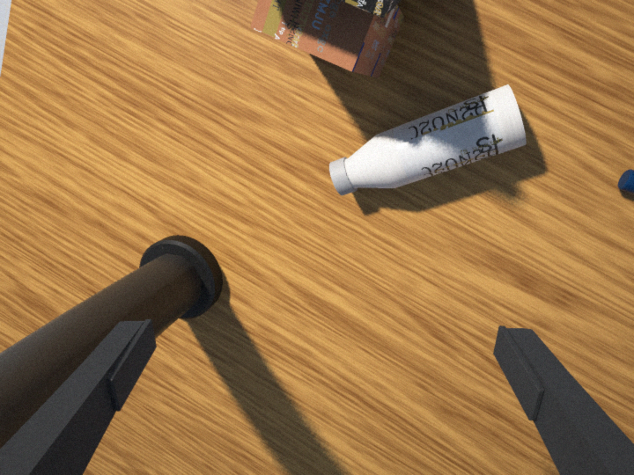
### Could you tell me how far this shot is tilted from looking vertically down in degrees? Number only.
24

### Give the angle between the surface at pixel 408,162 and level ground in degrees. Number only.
11

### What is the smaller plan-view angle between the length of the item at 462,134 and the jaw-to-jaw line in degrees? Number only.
22

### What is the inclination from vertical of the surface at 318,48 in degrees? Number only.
90

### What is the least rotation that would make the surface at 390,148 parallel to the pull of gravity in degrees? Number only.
63

